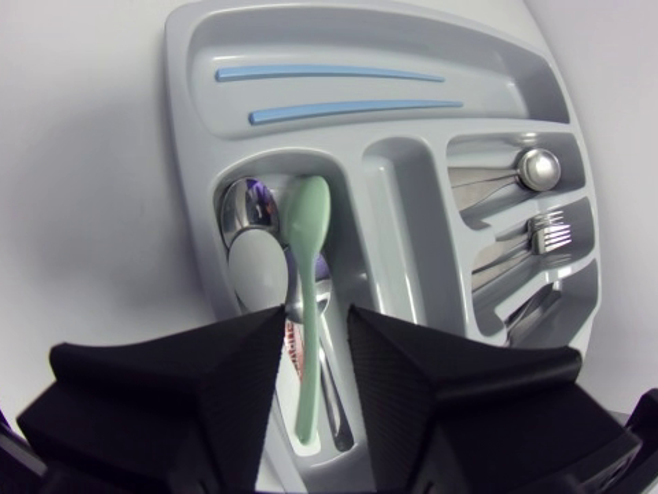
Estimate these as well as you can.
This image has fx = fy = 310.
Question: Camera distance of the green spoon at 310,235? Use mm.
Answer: The camera is 134 mm from the green spoon at 310,235.

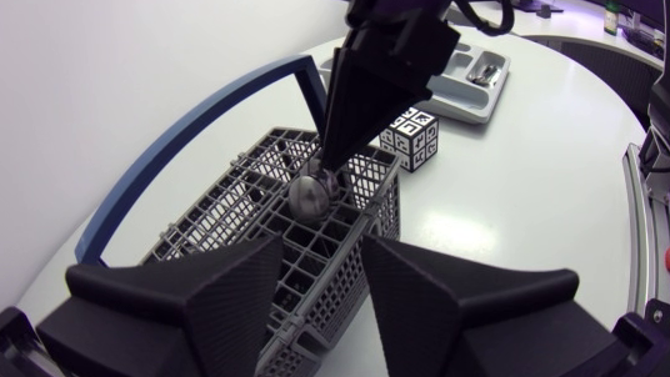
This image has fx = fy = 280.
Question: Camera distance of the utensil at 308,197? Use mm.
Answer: The camera is 188 mm from the utensil at 308,197.

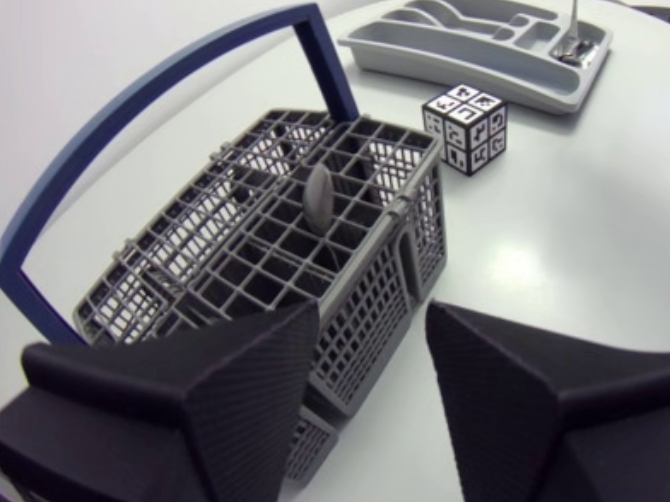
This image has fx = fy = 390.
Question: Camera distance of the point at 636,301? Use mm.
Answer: The camera is 228 mm from the point at 636,301.

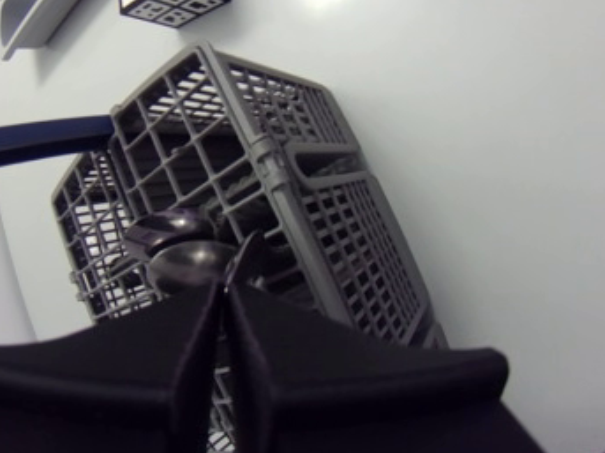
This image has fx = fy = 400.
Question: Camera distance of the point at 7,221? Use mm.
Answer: The camera is 503 mm from the point at 7,221.

